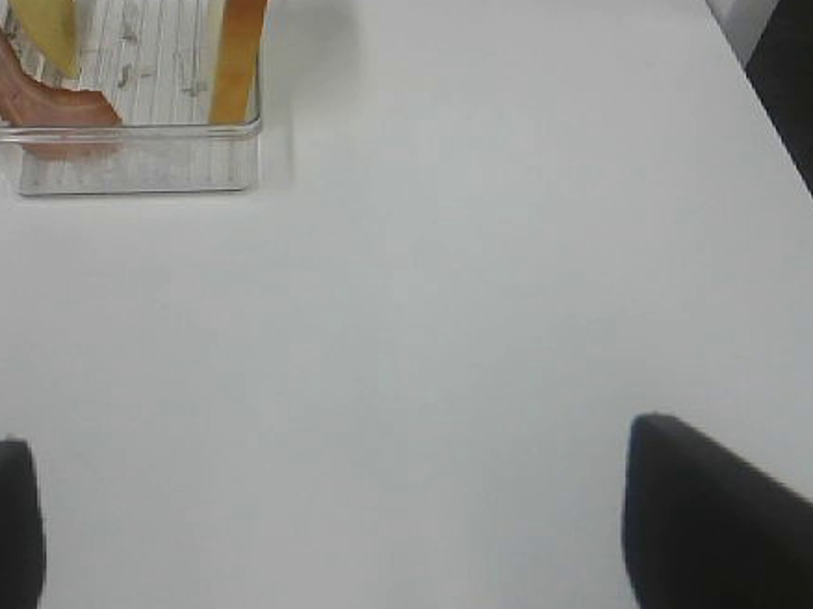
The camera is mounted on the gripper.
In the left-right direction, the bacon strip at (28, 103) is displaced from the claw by 5.2in left.
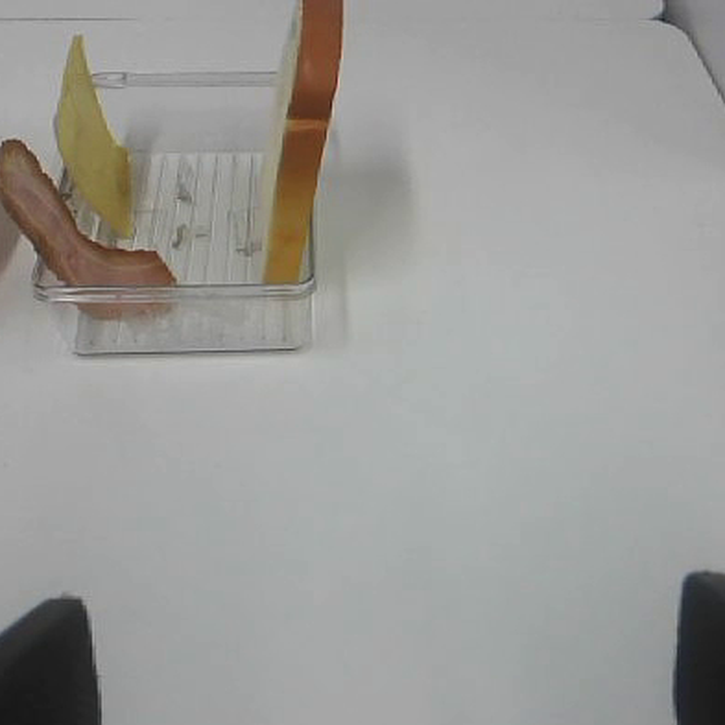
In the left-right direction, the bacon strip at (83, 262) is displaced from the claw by 5.2in left.
